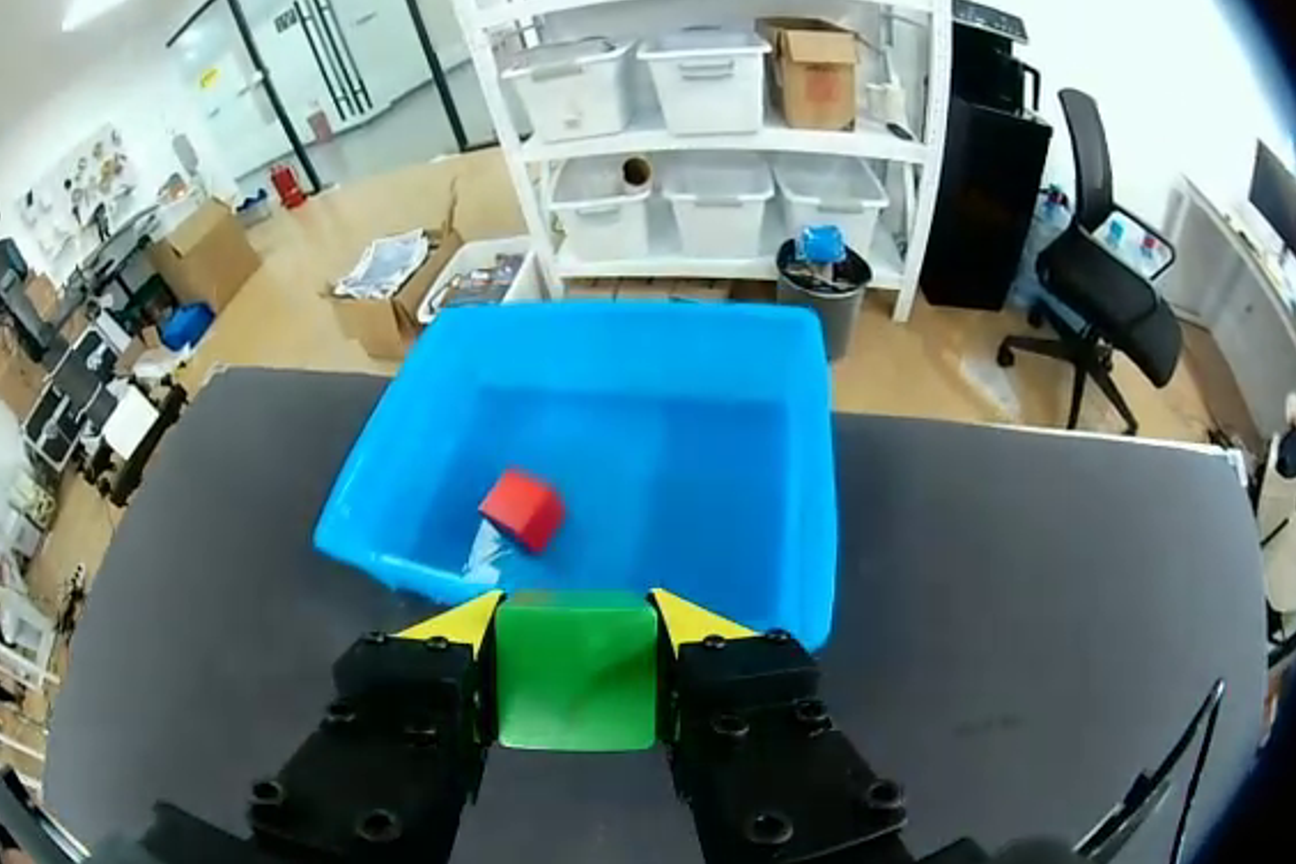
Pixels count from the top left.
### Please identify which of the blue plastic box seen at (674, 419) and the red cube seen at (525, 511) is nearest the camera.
the red cube

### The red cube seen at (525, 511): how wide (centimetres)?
~3.8 cm

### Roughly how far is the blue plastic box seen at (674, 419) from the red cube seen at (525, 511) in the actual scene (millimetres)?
~106 mm

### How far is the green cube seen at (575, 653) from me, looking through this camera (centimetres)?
~9.0 cm

